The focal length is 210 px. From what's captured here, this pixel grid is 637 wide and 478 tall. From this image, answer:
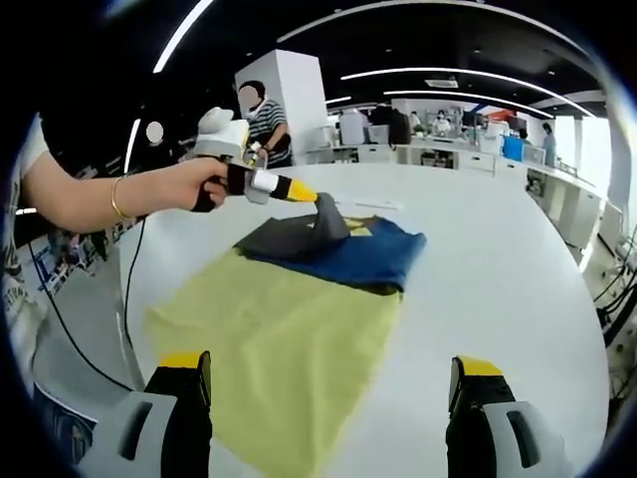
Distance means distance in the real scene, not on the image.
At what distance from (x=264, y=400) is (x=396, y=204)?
48.3cm

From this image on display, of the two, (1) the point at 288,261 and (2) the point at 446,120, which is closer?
(1) the point at 288,261

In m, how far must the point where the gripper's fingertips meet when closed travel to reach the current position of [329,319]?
0.101

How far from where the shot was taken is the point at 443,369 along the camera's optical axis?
5.92 inches

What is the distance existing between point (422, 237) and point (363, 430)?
0.975ft

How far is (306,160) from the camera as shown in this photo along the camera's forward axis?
2.837 meters

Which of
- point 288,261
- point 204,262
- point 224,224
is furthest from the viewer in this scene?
point 224,224

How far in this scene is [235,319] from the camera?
9.74 inches

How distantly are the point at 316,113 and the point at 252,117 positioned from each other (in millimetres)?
1845

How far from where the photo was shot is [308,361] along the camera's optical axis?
0.186 meters

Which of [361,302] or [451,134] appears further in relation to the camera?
[451,134]

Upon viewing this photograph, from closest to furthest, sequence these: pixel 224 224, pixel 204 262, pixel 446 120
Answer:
pixel 204 262
pixel 224 224
pixel 446 120

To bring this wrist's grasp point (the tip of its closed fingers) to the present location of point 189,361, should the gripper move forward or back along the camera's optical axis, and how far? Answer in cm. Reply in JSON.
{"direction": "back", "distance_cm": 5.2}

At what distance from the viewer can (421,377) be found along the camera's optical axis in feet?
0.496

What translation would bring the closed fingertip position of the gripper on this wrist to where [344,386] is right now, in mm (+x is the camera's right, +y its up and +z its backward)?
(4, -59, -32)

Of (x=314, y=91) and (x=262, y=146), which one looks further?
(x=314, y=91)

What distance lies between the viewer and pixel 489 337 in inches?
6.26

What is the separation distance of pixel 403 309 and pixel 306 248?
197mm

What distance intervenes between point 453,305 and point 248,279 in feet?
0.949

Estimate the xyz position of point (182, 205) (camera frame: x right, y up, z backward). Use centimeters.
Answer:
(-17.7, 6.3, -20.9)

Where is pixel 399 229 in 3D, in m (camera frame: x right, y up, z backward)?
(0.136, 0.050, -0.377)

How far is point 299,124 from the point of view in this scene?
8.599 ft

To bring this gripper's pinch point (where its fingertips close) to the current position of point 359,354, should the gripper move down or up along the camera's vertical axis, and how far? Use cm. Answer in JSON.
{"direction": "down", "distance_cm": 3.8}

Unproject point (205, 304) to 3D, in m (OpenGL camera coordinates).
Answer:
(-0.186, -0.073, -0.280)

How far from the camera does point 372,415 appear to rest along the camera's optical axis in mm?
134

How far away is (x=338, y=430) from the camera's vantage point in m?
0.127

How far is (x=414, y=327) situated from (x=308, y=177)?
84.8cm
